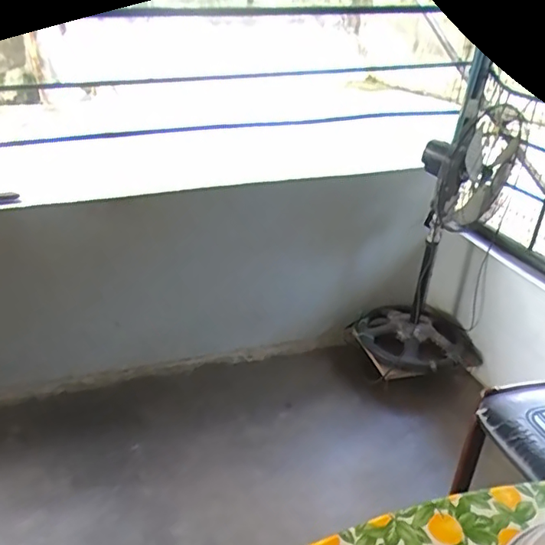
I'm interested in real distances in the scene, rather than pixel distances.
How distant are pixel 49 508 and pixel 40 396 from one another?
1.618 ft

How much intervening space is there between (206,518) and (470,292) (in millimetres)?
1270

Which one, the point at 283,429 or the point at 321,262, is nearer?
the point at 283,429

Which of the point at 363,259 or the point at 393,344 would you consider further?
the point at 363,259

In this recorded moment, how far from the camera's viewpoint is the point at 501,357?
6.310ft

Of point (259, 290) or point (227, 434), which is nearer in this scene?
point (227, 434)

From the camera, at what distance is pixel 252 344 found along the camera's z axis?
2177mm

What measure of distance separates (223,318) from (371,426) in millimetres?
697

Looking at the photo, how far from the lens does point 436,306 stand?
2.24 metres

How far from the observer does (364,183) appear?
2003mm

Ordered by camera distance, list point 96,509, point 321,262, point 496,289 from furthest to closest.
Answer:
point 321,262 → point 496,289 → point 96,509

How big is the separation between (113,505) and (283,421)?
1.991ft

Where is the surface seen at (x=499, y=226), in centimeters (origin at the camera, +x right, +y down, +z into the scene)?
(81.7, -16.4, 189.0)

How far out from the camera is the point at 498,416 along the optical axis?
128.6 cm

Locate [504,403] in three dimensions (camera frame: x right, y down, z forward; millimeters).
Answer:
(590, 333, 1338)

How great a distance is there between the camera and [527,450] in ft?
4.01

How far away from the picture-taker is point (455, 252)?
6.851 ft

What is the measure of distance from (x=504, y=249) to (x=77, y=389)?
1.64m

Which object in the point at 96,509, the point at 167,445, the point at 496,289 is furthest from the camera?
the point at 496,289

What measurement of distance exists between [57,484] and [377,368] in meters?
1.11

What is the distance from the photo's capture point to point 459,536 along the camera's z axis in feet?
2.32

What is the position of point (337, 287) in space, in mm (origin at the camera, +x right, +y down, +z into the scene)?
(277, 63, 2221)

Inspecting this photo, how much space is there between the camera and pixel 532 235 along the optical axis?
6.046 ft
